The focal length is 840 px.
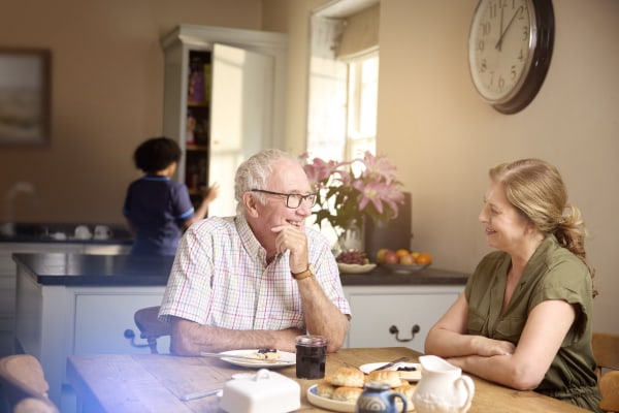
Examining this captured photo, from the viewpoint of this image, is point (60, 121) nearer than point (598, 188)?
No

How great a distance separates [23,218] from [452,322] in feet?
14.1

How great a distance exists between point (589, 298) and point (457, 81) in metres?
1.79

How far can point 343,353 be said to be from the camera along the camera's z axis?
2.21m

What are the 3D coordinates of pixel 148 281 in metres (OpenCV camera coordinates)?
(-0.57, 0.26, 2.97)

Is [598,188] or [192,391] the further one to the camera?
[598,188]

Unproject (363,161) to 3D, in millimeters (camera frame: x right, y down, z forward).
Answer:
(227, -188, 3541)

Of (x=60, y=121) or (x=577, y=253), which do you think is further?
(x=60, y=121)

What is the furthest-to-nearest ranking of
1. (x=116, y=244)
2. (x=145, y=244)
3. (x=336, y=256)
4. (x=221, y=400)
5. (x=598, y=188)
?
(x=116, y=244) → (x=145, y=244) → (x=336, y=256) → (x=598, y=188) → (x=221, y=400)

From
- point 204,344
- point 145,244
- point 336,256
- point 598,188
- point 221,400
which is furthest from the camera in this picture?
point 145,244

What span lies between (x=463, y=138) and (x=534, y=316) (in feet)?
5.63

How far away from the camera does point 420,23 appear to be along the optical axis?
400 centimetres

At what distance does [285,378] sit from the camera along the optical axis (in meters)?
1.60

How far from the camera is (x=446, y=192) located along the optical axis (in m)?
3.75

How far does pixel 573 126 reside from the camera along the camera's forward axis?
2.89 m

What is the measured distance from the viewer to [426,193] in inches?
154

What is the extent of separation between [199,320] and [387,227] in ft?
6.03

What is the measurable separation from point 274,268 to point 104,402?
2.58 ft

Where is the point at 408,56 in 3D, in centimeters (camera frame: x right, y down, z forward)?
(48, -73, 411)

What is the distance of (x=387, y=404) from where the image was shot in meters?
1.33

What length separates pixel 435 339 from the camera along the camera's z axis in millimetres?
2246

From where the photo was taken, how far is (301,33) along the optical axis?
553 cm

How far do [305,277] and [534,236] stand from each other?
1.97ft
